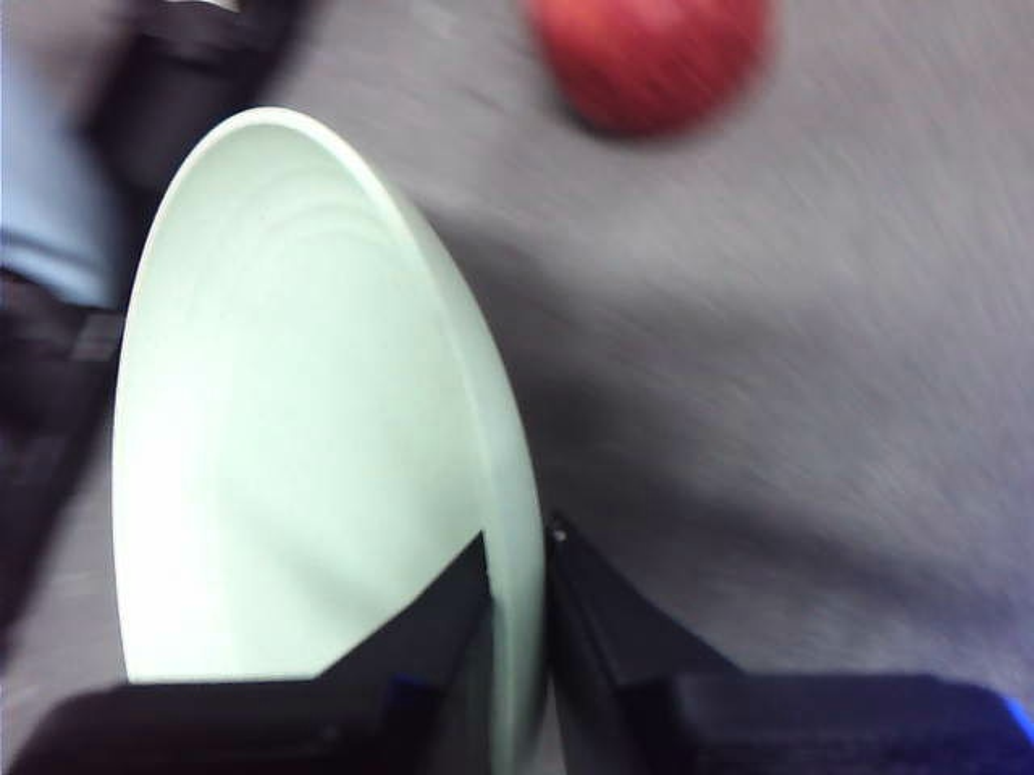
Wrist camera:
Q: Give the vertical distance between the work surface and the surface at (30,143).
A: Around 8.8 centimetres
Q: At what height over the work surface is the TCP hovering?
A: Around 8.7 centimetres
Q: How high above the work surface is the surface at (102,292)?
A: Around 2.6 centimetres
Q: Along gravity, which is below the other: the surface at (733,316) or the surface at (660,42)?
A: The surface at (733,316)
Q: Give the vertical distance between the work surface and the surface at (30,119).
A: Around 9.2 centimetres
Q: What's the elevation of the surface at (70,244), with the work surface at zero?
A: Around 5.1 centimetres
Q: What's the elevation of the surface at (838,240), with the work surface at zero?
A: Around 0.0 centimetres
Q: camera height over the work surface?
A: Around 20.9 centimetres
